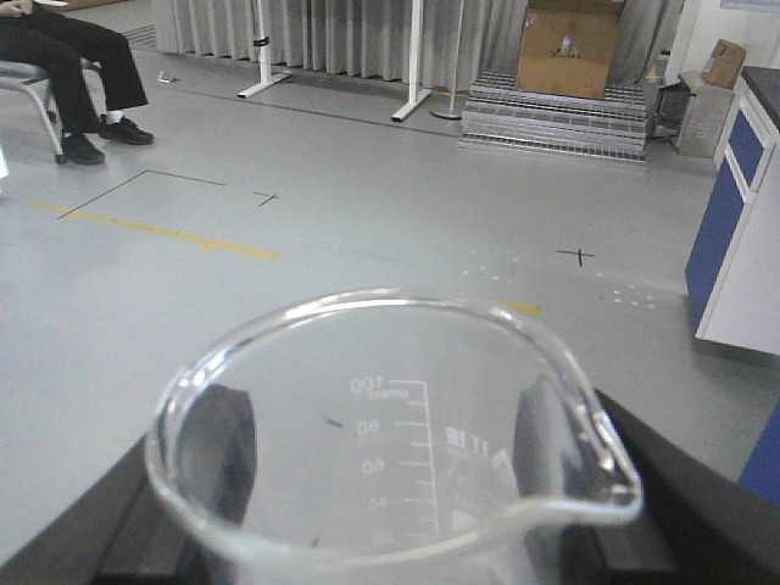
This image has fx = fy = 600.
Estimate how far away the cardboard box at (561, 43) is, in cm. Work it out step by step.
Actual span ~ 48.5 cm
Endpoints: (521, 38), (612, 51)
Span in pixels = sqrt((612 - 521)**2 + (51 - 38)**2) = 92 px
Depth = focal length * actual span / span in pixels = 600 * 48.5 / 92 = 316.3 cm
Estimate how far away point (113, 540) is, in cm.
7.6
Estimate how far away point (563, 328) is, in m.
1.924
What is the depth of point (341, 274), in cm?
214.6
